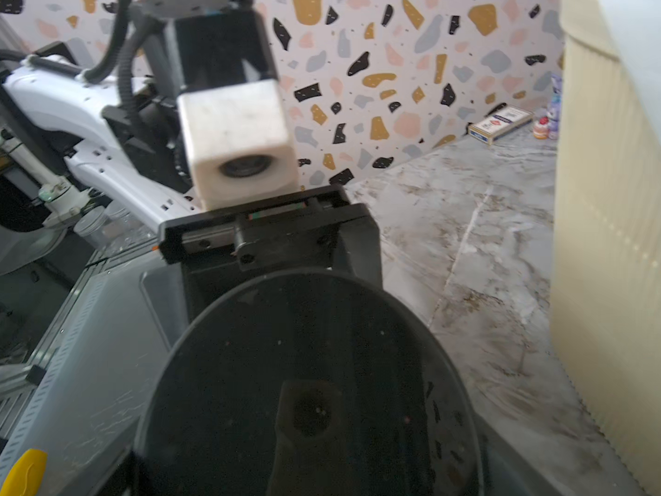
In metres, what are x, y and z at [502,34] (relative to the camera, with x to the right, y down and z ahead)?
(0.322, -0.375, 0.604)

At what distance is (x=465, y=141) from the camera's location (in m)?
0.622

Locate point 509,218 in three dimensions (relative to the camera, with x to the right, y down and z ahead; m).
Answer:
(0.254, -0.040, 0.464)

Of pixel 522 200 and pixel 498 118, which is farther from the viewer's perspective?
pixel 498 118

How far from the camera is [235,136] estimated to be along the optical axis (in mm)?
79

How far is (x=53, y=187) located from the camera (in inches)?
40.53

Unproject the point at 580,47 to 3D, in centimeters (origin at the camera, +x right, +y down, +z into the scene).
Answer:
(12.0, -9.0, 15.8)

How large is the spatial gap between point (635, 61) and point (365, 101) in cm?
56.7

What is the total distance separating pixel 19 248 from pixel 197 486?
2.172m

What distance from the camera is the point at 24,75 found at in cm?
29.6

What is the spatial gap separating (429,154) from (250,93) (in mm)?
608

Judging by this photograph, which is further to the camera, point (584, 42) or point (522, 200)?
point (522, 200)

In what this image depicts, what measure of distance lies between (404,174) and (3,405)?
858 mm

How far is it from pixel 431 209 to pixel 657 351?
0.363m

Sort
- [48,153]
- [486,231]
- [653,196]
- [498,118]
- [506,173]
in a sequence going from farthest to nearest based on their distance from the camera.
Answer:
1. [498,118]
2. [506,173]
3. [486,231]
4. [48,153]
5. [653,196]

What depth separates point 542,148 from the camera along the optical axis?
1.758ft

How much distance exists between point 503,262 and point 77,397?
2.250 feet

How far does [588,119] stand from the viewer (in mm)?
171

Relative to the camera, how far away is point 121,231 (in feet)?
2.665

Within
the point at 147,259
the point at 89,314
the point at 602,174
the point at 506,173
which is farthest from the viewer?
the point at 147,259

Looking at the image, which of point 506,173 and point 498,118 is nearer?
point 506,173

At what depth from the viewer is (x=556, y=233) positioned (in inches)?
9.94

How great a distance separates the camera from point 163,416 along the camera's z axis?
71 millimetres
